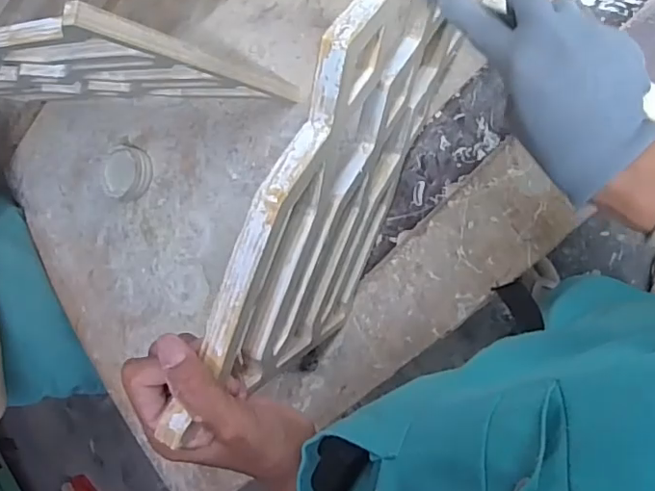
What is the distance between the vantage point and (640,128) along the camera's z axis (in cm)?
28.8

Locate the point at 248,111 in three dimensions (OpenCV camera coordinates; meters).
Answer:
(-0.091, -0.148, 0.650)

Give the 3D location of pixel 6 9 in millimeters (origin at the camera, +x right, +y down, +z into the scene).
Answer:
(-552, -369, 823)

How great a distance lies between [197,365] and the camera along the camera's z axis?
290mm

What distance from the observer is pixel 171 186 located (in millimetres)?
690

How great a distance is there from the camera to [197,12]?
2.215 feet

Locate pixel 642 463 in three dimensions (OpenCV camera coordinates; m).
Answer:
(0.115, 0.086, 0.190)

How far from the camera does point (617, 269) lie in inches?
48.90

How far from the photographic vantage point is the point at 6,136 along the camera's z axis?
2.627ft

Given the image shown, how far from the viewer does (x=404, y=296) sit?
1.874 feet

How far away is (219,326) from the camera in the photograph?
0.300m

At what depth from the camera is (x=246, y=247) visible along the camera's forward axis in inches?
11.49
